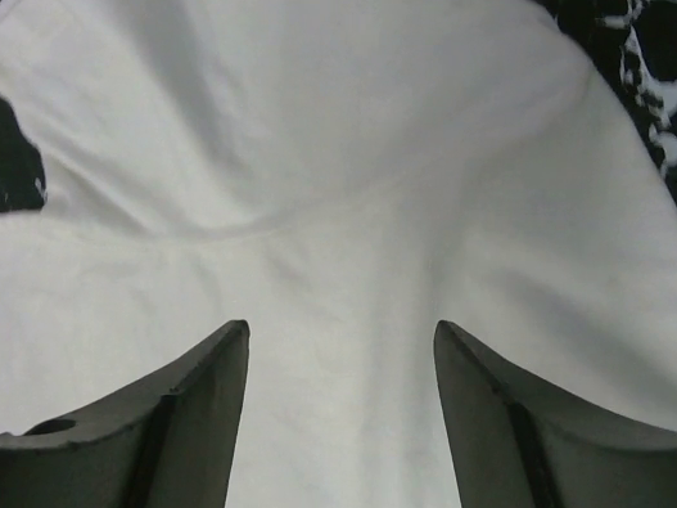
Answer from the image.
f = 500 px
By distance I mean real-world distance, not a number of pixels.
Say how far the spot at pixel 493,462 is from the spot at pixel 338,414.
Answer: They're about 14.1 cm apart.
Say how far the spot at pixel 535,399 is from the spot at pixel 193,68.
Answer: They're about 17.4 cm apart.
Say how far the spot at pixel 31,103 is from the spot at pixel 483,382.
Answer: They're about 22.2 cm apart.
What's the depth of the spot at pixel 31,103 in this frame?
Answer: 22.0 cm.
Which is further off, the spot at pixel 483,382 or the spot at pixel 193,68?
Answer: Farther: the spot at pixel 193,68
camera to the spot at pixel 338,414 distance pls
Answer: 22.6 cm or so.
